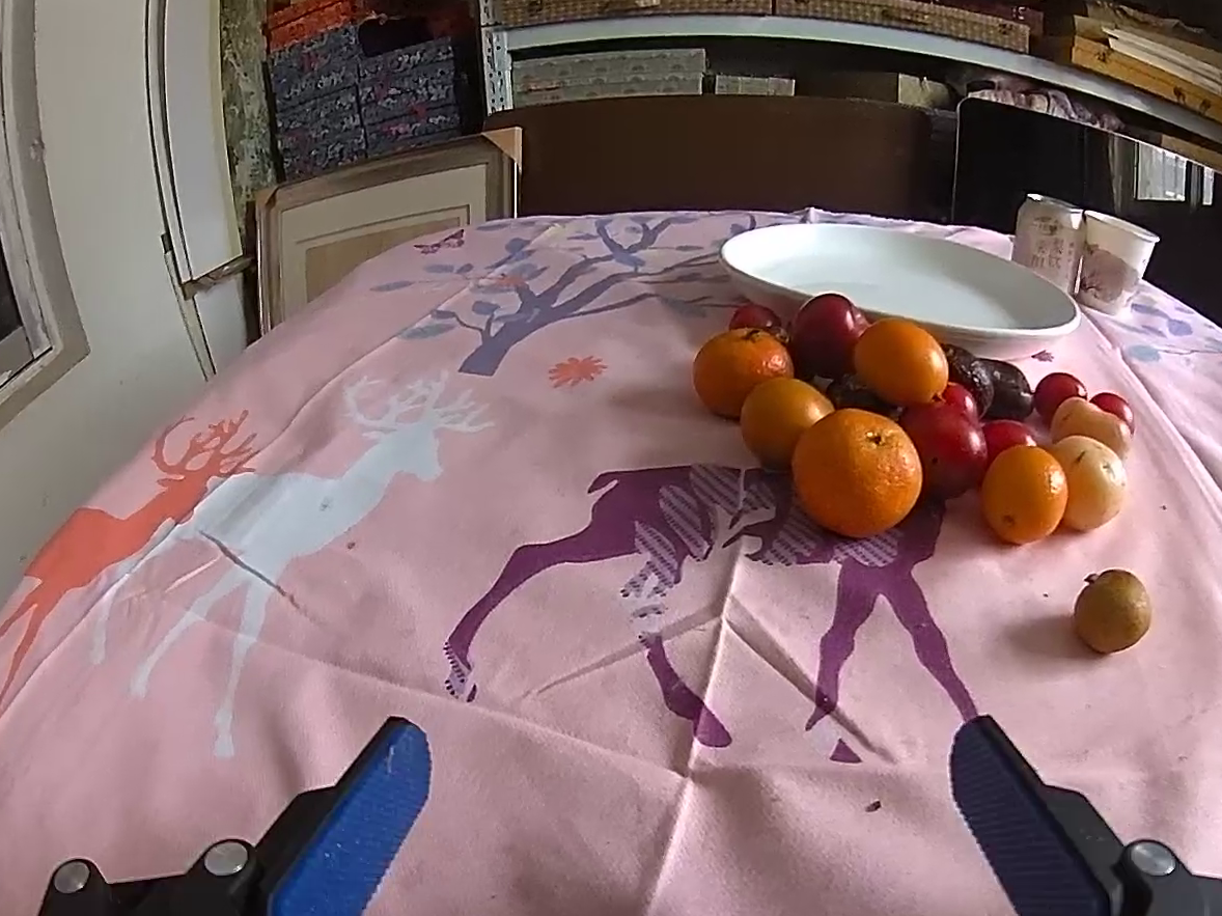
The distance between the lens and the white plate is 436 millimetres.
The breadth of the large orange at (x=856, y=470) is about 45 millimetres.
